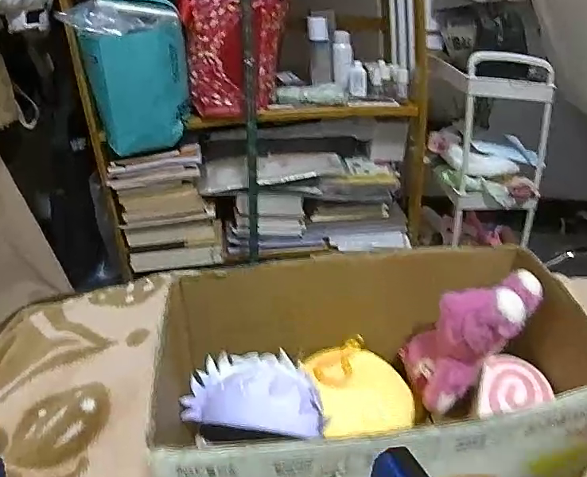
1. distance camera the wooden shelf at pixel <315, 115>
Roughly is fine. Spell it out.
ninety-seven centimetres
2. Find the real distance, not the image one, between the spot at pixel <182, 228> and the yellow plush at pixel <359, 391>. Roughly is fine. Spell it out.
eighty-one centimetres
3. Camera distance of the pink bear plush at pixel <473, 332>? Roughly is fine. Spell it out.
twenty-seven centimetres
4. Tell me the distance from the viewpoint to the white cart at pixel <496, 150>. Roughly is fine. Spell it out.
ninety-seven centimetres
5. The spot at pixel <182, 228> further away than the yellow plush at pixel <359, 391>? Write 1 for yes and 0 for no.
1
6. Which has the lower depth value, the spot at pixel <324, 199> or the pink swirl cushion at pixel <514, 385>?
the pink swirl cushion at pixel <514, 385>
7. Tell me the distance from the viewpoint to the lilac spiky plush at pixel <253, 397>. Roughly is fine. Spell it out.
twenty-five centimetres
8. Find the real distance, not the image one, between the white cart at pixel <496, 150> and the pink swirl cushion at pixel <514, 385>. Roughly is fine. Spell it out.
eighty centimetres
